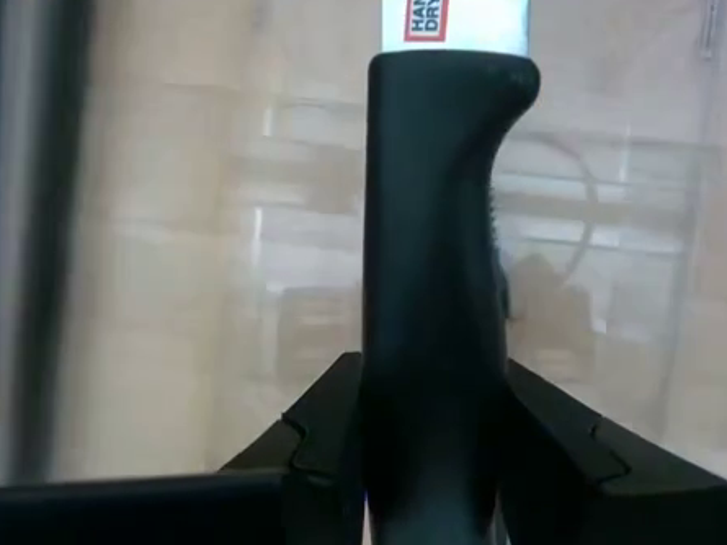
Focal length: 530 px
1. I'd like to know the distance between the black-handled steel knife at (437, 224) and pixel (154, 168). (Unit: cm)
11.9 centimetres
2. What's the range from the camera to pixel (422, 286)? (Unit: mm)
78 millimetres
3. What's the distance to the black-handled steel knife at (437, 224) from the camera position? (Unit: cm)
7.8 centimetres
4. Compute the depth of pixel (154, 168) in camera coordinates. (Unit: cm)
16.7 centimetres
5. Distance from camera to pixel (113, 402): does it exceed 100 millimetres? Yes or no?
yes
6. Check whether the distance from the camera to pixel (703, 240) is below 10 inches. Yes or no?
yes
